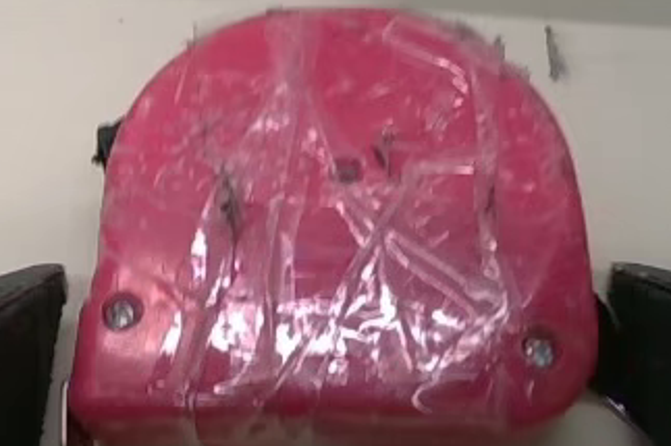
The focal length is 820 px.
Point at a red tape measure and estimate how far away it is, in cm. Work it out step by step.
Pixel: (329, 229)
Edge pixels: (101, 230), (585, 226)
Span in pixels = √((585 − 101)² + (230 − 226)²) = 484 px
Actual span ≈ 5.3 cm
Depth = focal length × actual span / span in pixels = 820 × 5.3 / 484 = 9.0 cm
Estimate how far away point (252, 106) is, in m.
0.098
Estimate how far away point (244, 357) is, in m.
0.082
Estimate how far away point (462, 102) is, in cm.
9.6
